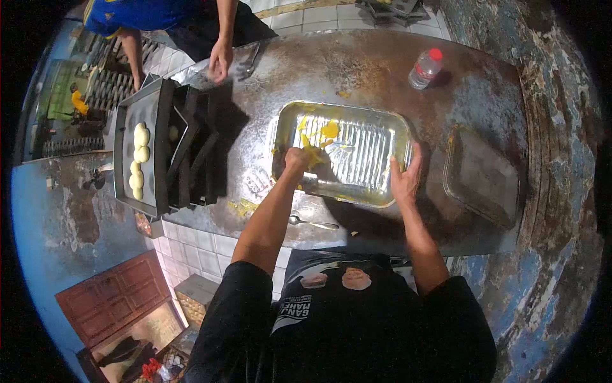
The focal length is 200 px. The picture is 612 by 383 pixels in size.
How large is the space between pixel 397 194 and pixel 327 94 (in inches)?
14.98

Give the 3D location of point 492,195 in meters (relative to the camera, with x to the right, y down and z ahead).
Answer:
(0.630, 0.023, 0.465)

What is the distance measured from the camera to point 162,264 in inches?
81.53

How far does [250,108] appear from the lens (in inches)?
25.50

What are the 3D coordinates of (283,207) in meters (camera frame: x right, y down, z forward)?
(-0.060, 0.039, 0.414)

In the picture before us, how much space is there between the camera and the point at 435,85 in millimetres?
502

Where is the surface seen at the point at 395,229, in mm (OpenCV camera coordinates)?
(281, 138, 606)

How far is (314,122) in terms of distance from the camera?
607 millimetres

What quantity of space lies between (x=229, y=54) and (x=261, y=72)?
149 mm

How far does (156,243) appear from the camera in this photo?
78.61 inches

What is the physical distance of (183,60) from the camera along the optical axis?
158.0 cm

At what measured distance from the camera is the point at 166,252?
196.5 cm

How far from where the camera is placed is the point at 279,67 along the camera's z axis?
59.6cm

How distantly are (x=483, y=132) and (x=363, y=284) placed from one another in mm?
641

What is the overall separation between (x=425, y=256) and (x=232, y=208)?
0.671 m

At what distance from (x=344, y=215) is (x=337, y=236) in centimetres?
8.0

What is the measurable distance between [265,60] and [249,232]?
61.9 centimetres

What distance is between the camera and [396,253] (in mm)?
609
